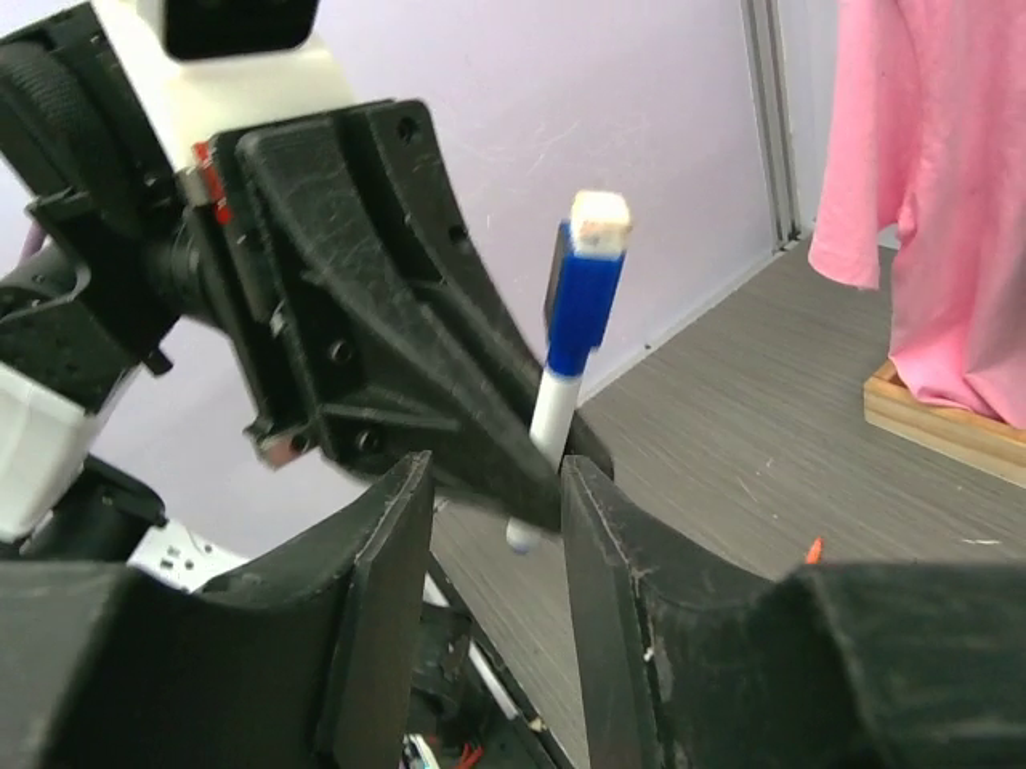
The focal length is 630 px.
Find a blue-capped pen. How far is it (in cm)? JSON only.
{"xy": [597, 231], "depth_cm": 11.5}
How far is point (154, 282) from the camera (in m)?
0.248
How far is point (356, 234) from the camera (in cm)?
15.7
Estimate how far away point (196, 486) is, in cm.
68.2
